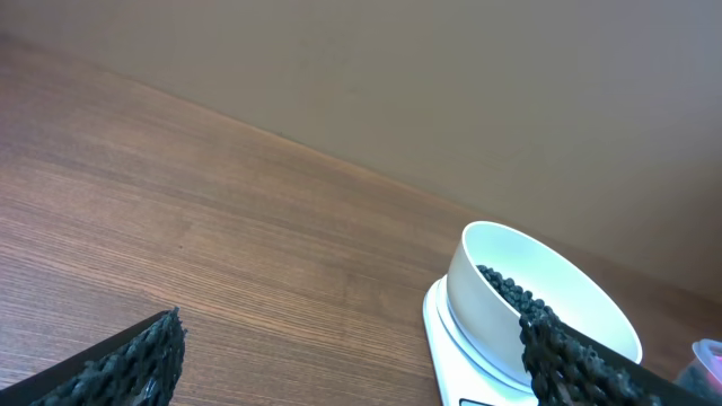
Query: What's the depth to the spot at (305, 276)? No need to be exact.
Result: ~35 centimetres
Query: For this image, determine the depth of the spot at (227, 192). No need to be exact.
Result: ~41 centimetres
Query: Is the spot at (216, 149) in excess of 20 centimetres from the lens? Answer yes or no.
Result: Yes
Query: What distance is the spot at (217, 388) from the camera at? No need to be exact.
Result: ~23 centimetres
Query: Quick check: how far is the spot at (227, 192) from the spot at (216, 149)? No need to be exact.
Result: ~9 centimetres
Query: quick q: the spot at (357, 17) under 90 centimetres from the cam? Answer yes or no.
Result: Yes
